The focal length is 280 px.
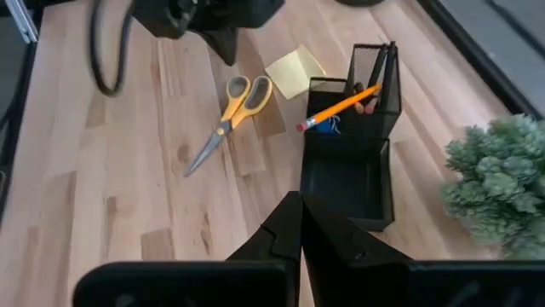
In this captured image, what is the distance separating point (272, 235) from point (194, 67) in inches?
17.84

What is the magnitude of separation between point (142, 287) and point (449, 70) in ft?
1.696

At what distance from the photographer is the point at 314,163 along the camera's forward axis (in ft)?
1.218

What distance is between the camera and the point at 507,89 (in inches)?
15.62

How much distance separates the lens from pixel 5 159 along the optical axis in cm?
40.0

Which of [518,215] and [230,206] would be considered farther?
[230,206]

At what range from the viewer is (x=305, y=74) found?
1.454 ft

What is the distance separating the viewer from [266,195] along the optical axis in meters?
0.356

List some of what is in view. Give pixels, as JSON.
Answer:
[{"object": "orange pencil", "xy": [341, 107]}]

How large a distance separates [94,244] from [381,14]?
577 mm

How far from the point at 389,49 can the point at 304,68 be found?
0.507 feet

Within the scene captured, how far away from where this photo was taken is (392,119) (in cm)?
30.3

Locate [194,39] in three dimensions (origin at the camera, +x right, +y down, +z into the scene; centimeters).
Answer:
(-15.1, -20.9, 49.9)

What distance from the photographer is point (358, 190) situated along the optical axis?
35.2 cm

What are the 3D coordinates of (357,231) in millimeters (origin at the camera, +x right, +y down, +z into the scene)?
(21, 20, 72)

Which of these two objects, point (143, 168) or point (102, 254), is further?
point (143, 168)

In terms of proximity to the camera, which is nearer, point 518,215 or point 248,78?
point 518,215

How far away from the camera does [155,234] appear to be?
340mm
